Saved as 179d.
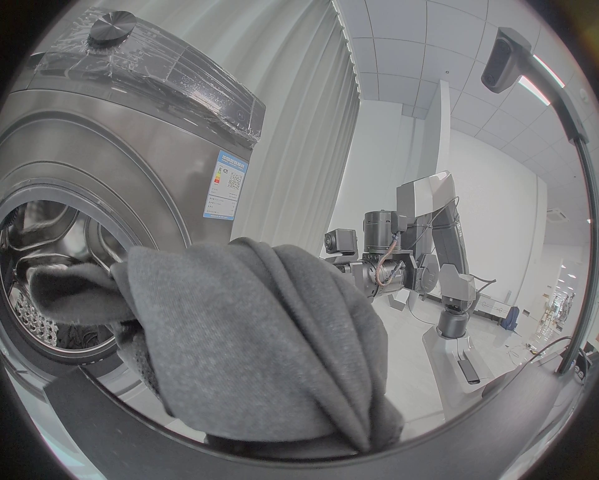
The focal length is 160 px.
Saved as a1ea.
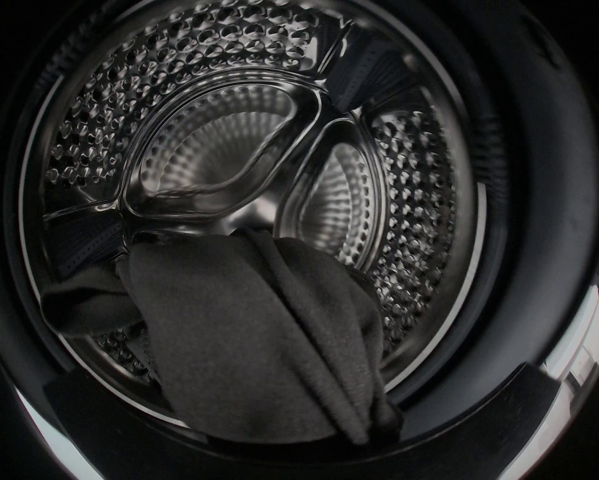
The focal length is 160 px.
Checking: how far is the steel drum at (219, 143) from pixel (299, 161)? 135 mm
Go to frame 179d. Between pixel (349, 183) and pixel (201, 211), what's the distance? 2442 mm
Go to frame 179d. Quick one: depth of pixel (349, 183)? 2334 mm
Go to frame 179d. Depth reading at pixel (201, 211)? 227 mm
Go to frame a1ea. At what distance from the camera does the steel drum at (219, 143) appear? 224 mm
